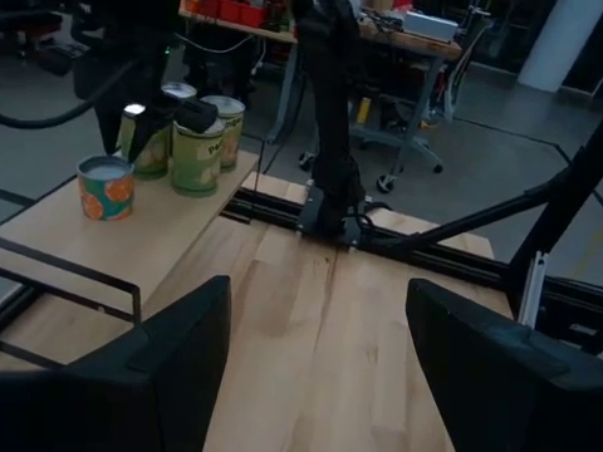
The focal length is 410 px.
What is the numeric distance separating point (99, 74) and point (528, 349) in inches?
18.03

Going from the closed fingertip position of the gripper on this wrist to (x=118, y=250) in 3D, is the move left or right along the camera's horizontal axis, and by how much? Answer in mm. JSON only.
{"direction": "left", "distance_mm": 213}

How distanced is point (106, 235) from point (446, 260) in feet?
2.04

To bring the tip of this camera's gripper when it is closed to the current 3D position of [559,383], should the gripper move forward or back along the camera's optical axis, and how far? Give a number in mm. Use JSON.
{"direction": "back", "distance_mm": 52}

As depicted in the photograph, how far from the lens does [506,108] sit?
518.8cm

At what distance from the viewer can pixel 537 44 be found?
17.666 feet

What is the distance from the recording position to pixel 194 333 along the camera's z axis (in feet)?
0.24

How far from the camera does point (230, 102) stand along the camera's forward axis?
2.015 ft

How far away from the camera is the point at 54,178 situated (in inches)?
88.38

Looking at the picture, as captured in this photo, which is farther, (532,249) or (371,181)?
(371,181)

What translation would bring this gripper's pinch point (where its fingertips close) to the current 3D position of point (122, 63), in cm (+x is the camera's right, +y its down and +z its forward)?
(-18.8, -18.5, 29.6)

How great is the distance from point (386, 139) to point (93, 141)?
2.08 m

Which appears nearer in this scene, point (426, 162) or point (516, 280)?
point (516, 280)

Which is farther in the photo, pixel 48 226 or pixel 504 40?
pixel 504 40

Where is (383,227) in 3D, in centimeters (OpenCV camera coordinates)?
(17.6, 0.4, 87.9)

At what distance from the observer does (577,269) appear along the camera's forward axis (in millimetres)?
2521

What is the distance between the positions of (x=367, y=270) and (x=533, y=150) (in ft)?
14.16

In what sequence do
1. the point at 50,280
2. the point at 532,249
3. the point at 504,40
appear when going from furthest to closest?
the point at 504,40 > the point at 532,249 > the point at 50,280

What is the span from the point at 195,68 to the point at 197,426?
11.618 ft

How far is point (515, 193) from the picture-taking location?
3281 mm

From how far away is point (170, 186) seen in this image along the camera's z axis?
1.892 ft

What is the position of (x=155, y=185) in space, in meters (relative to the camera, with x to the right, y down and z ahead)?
(-0.208, -0.058, 0.572)

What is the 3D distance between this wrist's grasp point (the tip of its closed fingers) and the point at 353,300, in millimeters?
590

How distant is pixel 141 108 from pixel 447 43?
2.40 metres

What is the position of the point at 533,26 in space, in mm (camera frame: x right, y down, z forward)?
(3057, -2628, 5426)

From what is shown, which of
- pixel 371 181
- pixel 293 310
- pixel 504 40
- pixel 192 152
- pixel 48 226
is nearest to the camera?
pixel 48 226

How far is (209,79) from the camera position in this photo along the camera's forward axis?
11.043 ft
